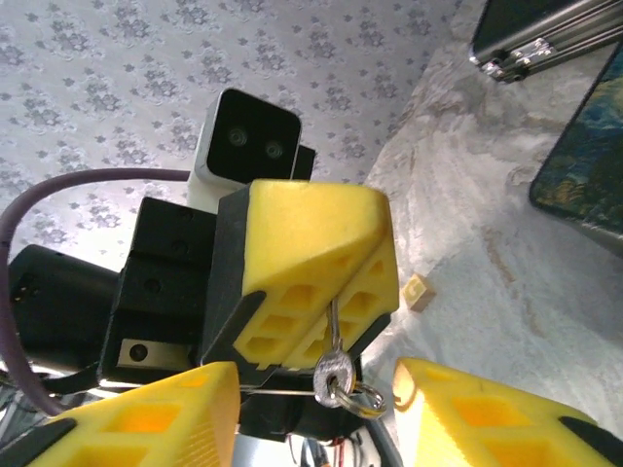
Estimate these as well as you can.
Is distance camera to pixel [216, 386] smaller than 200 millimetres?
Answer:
yes
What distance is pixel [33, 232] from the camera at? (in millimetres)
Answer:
Around 606 millimetres.
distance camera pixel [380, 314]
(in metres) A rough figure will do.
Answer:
Maybe 0.12 metres.
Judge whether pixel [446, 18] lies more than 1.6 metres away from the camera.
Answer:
no
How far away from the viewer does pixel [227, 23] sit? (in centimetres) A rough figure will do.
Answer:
It's 57 centimetres away.
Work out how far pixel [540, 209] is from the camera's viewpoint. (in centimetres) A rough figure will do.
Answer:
That's 22 centimetres.
